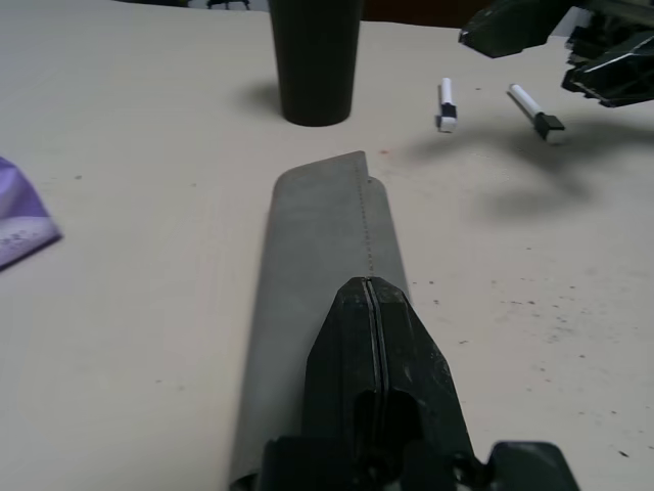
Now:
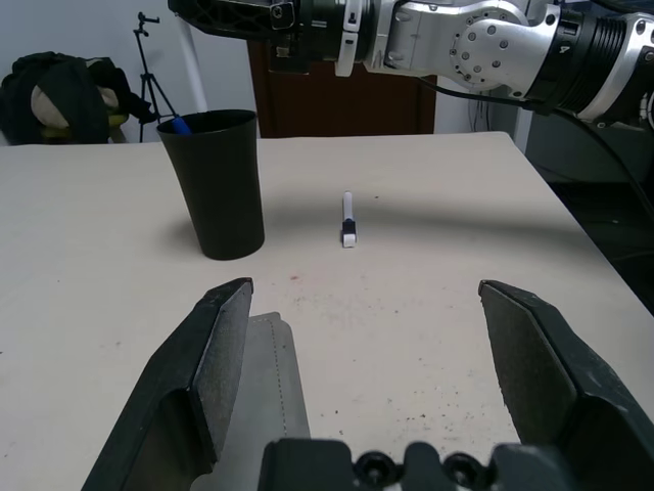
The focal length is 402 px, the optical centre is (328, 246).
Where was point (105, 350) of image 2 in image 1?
[182, 191]
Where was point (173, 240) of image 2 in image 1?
[252, 103]
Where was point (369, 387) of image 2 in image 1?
[469, 265]
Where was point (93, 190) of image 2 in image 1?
[167, 49]
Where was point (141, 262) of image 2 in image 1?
[218, 118]
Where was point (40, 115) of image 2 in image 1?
out of view
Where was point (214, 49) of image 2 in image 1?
out of view
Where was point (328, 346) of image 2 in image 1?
[422, 220]
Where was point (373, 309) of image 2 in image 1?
[474, 193]
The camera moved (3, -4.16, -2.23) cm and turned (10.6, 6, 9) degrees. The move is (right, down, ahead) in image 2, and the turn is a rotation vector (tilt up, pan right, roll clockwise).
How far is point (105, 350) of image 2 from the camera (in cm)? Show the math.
In image 1: (182, 191)
Lens distortion: small
Corrected for the turn = (182, 191) rotated by (-10.6, -6, -9) degrees = (132, 293)
Shift in y = 293 - 350 = -57 px
Pixels from centre = 293 - 246 = 47 px
Depth = (focal length · move down - pixels from centre · move ahead) / shift = (402 · (-4.16) - 47 · (-2.23)) / (-57) = (-1672.32 - (-104.81)) / (-57) = -1567.51 / (-57) = 27.5 cm
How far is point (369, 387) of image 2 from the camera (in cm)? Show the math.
In image 1: (469, 265)
Lens distortion: small
Corrected for the turn = (469, 265) rotated by (-10.6, -6, -9) degrees = (433, 320)
Shift in y = 320 - 387 = -67 px
Pixels from centre = 320 - 246 = 74 px
Depth = (focal length · move down - pixels from centre · move ahead) / shift = (402 · (-4.16) - 74 · (-2.23)) / (-67) = (-1672.32 - (-165.02)) / (-67) = -1507.3 / (-67) = 22.5 cm
